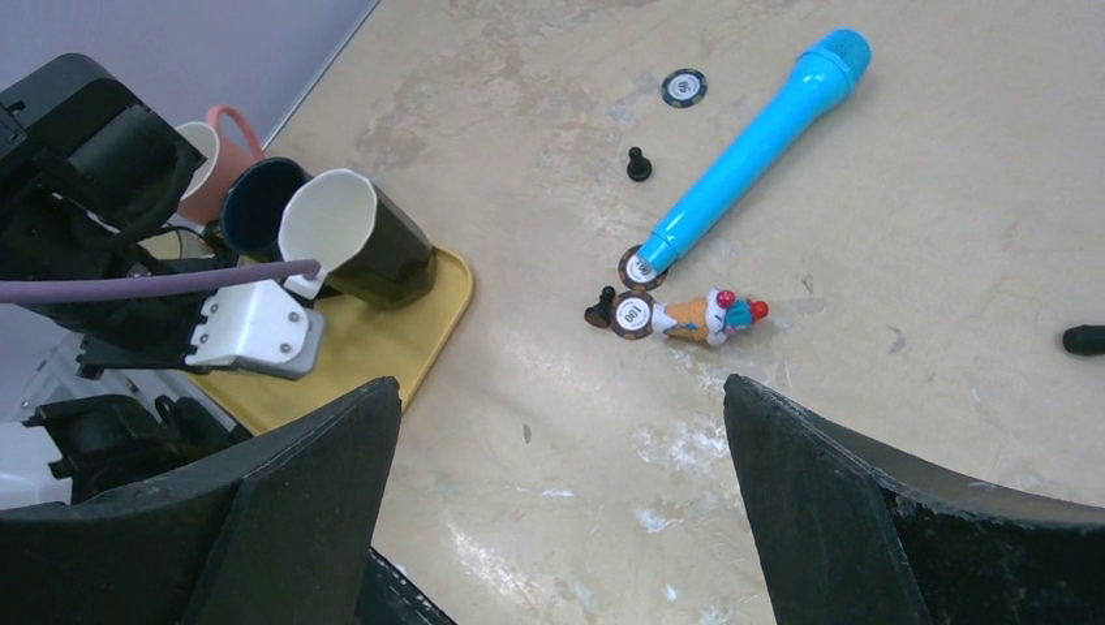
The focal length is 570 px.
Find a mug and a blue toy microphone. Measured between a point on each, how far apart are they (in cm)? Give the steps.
Mug: at (347, 228), depth ~ 41.3 cm
Blue toy microphone: at (830, 65), depth ~ 41.4 cm
Offset across the image ~ 37.5 cm
Depth offset = 41.4 - 41.3 = 0.1 cm
Straight-line distance = sqrt(offset across the image**2 + depth offset**2) = sqrt(37.5**2 + 0.1**2) = 37.5 cm
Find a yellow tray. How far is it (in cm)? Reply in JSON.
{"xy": [381, 344], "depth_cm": 49.5}
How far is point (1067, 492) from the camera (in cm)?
33.3
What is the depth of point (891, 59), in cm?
45.0
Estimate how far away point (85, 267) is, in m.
0.287
